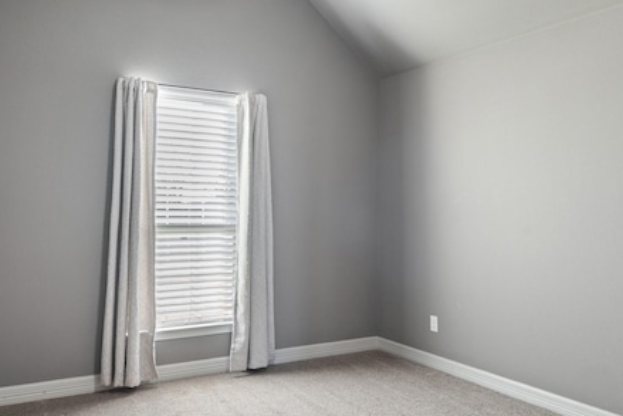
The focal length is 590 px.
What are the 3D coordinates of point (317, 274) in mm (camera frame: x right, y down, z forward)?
(51, 569, 5053)

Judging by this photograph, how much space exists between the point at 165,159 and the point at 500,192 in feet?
7.95

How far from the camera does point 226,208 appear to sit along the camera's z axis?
15.2 feet

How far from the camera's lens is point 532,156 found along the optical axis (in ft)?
12.8

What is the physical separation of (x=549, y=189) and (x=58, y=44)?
3387 mm

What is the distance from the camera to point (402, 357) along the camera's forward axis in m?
5.01

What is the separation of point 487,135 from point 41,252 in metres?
3.17

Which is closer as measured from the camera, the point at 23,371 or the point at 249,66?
the point at 23,371

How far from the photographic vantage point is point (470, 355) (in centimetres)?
436

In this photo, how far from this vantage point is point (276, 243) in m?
4.86

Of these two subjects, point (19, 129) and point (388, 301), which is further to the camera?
point (388, 301)

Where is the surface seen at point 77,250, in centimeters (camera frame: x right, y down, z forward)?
(-159, 29, 406)

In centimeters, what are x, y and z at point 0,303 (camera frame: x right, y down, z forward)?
(-199, 61, 382)

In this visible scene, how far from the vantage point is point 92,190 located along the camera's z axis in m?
4.11

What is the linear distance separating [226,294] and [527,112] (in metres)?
2.58

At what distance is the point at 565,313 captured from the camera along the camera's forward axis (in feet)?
12.1

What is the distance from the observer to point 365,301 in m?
5.28

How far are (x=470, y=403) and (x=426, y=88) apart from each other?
2449 millimetres

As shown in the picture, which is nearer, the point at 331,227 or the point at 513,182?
the point at 513,182

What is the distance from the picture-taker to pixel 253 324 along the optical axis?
4.59 meters

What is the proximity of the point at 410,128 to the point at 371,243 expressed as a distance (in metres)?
1.09
